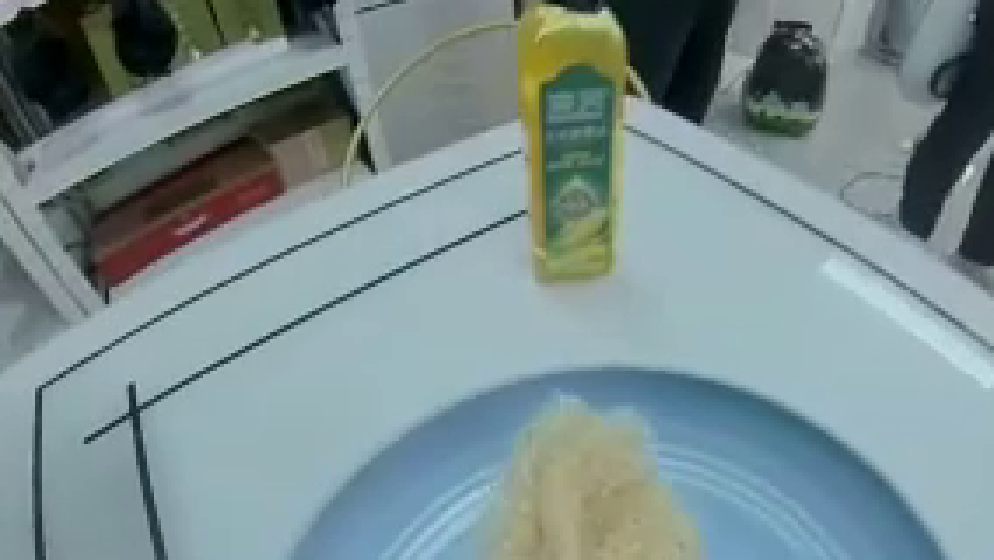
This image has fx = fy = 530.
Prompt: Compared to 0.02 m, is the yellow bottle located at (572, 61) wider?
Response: Yes.

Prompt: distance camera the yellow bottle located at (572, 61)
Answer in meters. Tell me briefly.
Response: Looks like 0.214 m.

